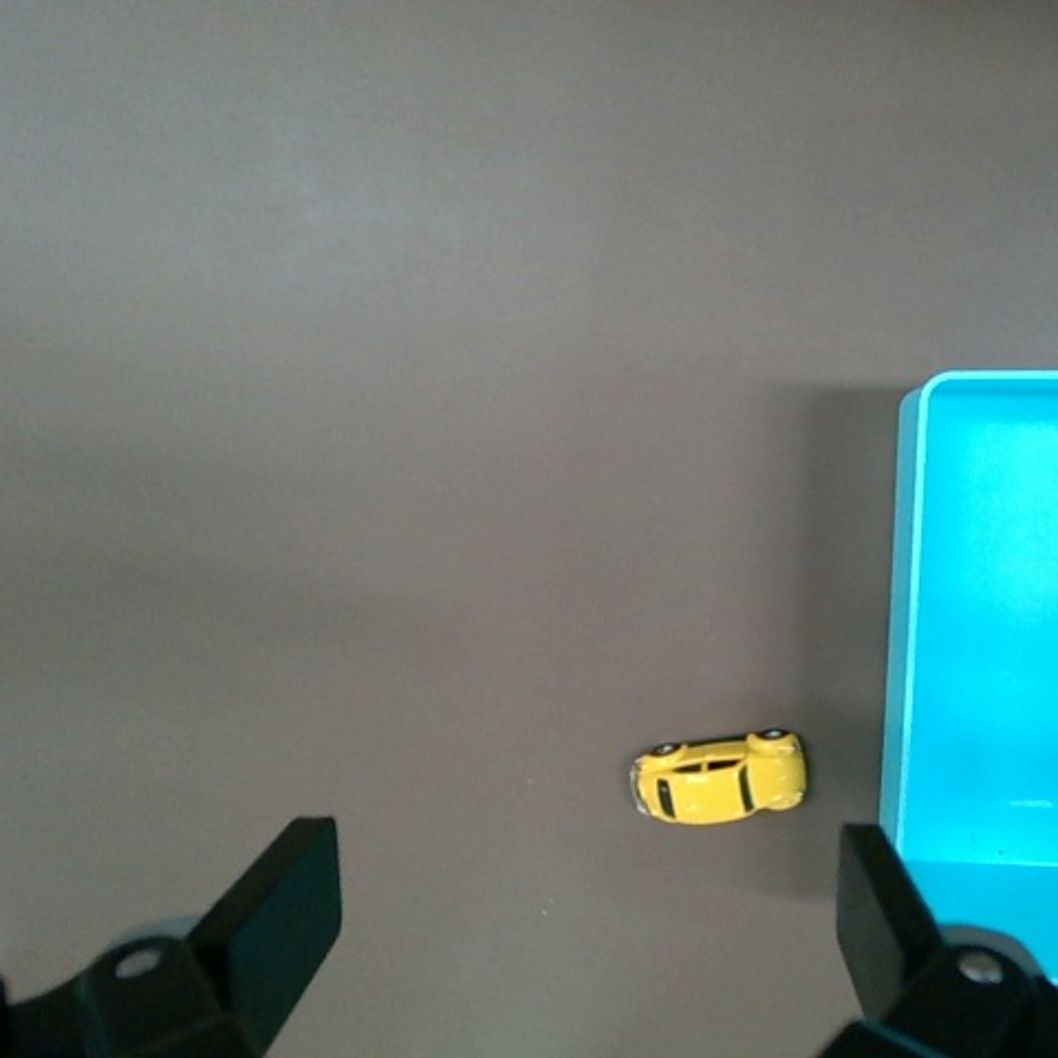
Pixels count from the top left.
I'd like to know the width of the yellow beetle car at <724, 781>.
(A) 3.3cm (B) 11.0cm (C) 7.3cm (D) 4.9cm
(D)
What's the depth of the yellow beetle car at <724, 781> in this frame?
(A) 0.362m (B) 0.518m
(B)
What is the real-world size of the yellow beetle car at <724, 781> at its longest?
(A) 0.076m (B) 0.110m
(B)
